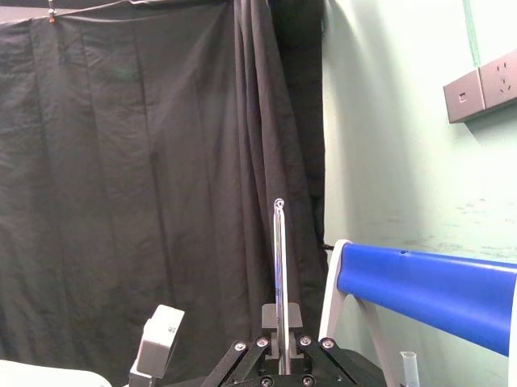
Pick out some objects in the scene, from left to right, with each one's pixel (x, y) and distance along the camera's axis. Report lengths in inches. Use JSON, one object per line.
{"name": "black curtain", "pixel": [146, 152], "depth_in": 45.0}
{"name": "white plastic device", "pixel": [157, 344], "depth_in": 9.5}
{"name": "black curtain", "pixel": [297, 23], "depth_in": 46.6}
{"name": "clear plastic tube", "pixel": [409, 359], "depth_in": 15.9}
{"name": "grey wall socket", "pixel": [464, 96], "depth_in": 25.4}
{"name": "blue chair", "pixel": [471, 300], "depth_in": 10.7}
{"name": "grey wall socket", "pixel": [498, 77], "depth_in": 22.7}

